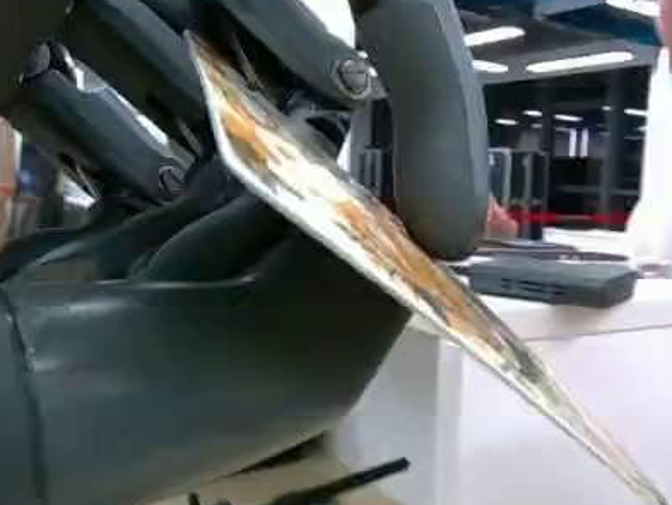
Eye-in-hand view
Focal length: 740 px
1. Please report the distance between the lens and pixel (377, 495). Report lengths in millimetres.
659
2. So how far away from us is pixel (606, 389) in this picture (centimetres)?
35.2
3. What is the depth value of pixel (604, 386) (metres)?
0.352
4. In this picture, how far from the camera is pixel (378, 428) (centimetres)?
66.6
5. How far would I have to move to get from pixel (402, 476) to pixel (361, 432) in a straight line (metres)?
0.078
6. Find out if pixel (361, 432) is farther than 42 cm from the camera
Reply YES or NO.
YES
